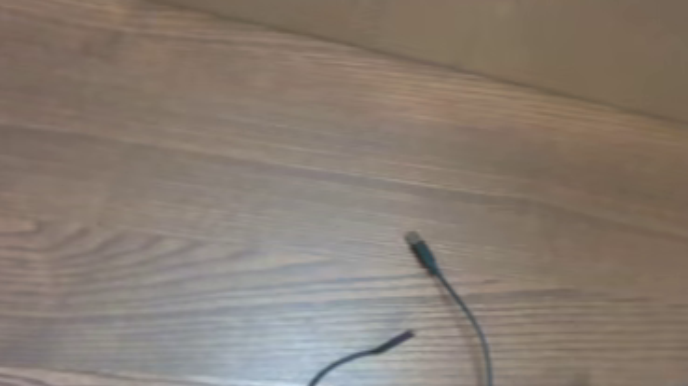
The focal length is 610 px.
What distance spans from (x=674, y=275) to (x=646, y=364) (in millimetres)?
125

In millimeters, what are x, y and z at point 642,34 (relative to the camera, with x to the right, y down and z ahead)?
(331, -176, 651)

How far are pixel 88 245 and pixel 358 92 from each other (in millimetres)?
316

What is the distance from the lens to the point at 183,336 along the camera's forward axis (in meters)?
0.531

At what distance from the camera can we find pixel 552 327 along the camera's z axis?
0.622 metres

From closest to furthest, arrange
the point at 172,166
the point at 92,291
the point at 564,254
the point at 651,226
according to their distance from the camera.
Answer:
the point at 92,291, the point at 172,166, the point at 564,254, the point at 651,226

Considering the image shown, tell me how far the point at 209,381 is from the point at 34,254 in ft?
0.595

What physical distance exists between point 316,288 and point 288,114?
187 mm

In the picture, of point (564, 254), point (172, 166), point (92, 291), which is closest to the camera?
point (92, 291)

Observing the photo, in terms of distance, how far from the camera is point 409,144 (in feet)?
2.195

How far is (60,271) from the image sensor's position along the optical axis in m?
0.528

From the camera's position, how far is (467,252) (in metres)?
0.633

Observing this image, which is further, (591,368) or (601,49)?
(601,49)

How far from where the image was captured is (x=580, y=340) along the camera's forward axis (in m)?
0.624

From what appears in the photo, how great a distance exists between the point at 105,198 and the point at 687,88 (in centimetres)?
67.8

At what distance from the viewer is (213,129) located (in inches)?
24.32

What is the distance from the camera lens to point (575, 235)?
0.676 m

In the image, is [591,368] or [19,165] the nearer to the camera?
[19,165]

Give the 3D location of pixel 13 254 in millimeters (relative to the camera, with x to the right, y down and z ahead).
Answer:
(-273, 52, 525)

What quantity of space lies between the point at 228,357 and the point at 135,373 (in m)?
0.076

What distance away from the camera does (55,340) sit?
50.6 cm

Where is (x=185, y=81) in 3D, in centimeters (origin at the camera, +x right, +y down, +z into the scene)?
(-15.7, -11.2, 63.0)

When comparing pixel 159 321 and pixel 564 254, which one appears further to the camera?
pixel 564 254
